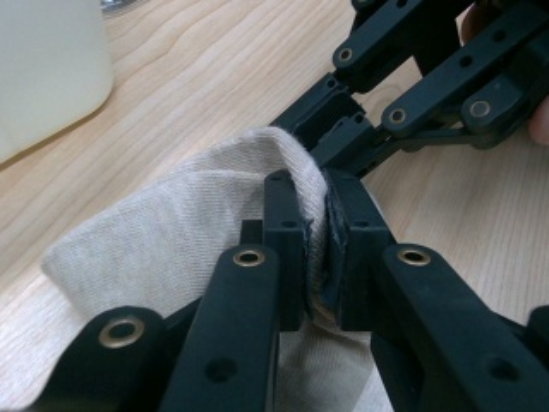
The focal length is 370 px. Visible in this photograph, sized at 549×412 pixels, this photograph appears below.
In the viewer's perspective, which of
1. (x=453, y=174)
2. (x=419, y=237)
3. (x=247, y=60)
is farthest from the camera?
(x=247, y=60)

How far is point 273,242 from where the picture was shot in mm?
79

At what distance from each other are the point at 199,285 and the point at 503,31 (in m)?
0.110

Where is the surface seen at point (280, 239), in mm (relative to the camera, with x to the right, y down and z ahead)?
(1, 7, 79)

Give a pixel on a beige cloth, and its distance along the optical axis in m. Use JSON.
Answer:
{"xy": [177, 232], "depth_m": 0.104}

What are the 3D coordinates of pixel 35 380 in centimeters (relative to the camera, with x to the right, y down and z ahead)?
(-6.7, 4.9, 10.5)

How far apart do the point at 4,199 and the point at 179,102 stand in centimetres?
8.1

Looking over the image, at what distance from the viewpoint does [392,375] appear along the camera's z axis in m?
0.072

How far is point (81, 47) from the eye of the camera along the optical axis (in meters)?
0.138

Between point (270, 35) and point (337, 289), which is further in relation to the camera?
point (270, 35)

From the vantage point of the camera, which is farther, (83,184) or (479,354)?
(83,184)

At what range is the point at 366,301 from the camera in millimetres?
81

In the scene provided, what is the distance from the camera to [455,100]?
10.8 cm

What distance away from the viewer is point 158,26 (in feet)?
0.680

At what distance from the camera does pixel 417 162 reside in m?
0.171

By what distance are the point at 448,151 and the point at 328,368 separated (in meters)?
0.126

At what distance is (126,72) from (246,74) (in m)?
0.059

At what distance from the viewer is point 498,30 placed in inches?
4.04
